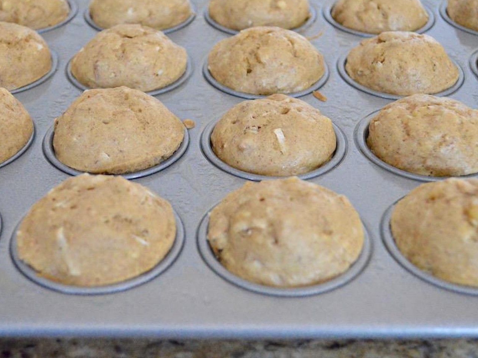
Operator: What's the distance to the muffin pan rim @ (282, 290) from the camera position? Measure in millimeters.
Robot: 244
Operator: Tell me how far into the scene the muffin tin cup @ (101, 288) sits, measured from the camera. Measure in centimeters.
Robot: 24.6
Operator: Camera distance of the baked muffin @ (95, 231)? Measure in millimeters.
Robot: 251
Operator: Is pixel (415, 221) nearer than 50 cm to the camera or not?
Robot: yes
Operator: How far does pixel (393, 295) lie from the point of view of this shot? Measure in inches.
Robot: 9.6
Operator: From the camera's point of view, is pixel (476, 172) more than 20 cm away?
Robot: yes
